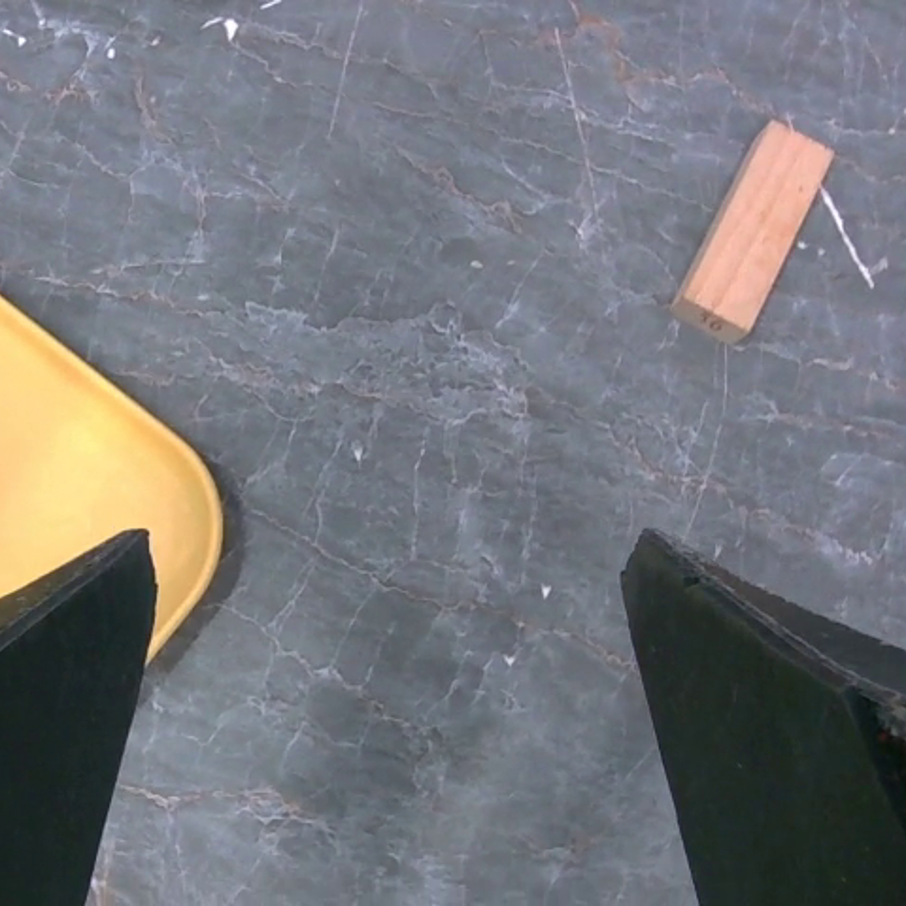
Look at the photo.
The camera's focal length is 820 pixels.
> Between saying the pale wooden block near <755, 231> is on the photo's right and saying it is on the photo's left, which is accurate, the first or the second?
the first
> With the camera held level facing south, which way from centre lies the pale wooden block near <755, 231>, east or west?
west
